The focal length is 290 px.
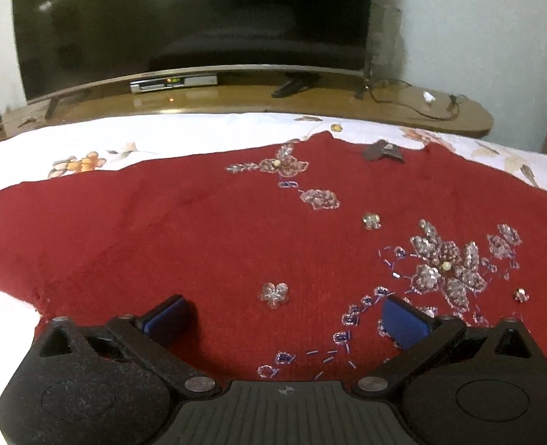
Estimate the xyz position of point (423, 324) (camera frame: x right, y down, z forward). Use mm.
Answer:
(57, 39, 98)

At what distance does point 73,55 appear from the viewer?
0.660m

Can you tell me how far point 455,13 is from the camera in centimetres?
71.7

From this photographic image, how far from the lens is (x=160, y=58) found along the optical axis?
27.38 inches

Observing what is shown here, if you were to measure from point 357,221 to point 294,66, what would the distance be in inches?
25.90

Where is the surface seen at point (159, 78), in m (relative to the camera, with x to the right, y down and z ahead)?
(-0.333, -0.414, 0.737)

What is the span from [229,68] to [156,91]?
0.233 meters

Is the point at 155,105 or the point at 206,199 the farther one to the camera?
the point at 155,105

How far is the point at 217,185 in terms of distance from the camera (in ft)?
0.723

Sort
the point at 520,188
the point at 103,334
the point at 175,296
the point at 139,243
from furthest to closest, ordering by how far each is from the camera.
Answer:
the point at 520,188 > the point at 139,243 > the point at 175,296 > the point at 103,334

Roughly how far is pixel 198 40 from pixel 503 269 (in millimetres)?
812

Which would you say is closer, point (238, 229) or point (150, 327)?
point (150, 327)

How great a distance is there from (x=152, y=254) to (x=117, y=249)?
0.084ft

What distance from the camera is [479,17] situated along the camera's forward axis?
697 millimetres

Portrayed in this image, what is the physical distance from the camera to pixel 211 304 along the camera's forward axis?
14.0 centimetres

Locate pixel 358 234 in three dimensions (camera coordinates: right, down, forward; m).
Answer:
(0.054, 0.007, 0.183)

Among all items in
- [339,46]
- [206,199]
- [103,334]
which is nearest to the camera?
[103,334]

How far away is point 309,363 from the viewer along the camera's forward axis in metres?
0.118

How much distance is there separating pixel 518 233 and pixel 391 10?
80.7cm

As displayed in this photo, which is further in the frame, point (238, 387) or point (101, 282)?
point (101, 282)

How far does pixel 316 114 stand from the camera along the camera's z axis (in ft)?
2.034

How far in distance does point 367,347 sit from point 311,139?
8.18 inches

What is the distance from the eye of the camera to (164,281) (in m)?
0.150
